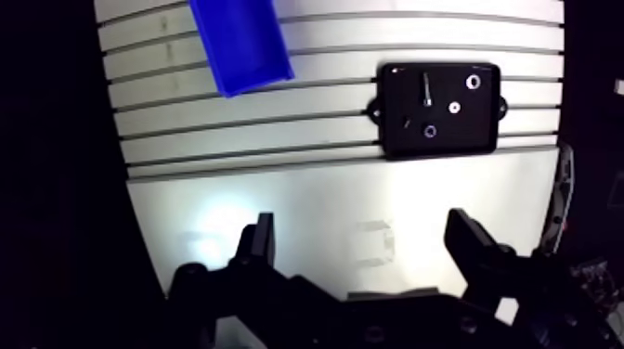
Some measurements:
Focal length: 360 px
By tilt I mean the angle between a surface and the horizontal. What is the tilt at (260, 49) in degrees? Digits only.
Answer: 4
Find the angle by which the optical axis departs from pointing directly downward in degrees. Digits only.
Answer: 20
